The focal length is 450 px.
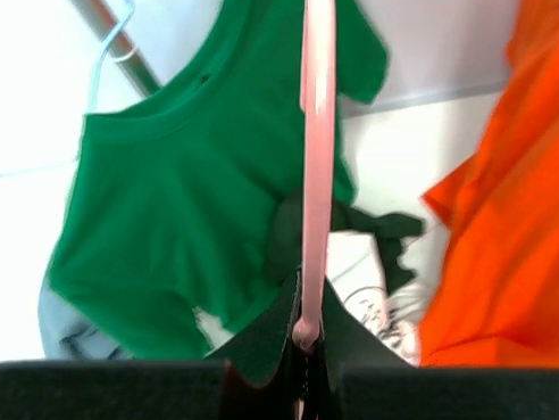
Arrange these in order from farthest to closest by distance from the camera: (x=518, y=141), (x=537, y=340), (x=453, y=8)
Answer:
1. (x=453, y=8)
2. (x=518, y=141)
3. (x=537, y=340)

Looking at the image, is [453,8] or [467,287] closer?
[467,287]

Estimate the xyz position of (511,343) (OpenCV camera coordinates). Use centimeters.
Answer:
(21.8, 12.5, 39.5)

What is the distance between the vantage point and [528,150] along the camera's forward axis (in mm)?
376

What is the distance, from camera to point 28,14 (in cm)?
62.3

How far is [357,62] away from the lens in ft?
1.81

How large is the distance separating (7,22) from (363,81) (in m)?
0.49

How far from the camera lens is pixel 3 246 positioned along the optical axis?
84.8 cm

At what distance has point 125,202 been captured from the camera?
0.37 meters

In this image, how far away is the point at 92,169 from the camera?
0.34 meters

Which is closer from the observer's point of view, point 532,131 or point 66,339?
point 532,131

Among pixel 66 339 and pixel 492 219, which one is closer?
pixel 492 219

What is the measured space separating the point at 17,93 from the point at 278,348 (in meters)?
0.82

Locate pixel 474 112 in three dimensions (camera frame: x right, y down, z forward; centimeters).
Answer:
(30.8, -15.4, 68.4)

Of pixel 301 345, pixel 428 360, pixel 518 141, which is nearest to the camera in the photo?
pixel 301 345

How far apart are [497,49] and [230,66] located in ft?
1.51

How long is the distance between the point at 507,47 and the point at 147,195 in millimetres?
571

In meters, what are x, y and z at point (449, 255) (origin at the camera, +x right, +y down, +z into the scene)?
(0.188, 0.050, 0.477)

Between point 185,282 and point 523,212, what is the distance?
33.7 cm

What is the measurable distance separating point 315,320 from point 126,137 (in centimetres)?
28.8

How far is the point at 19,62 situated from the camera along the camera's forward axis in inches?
27.32

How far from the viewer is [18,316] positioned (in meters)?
0.76

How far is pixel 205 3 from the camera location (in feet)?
1.98
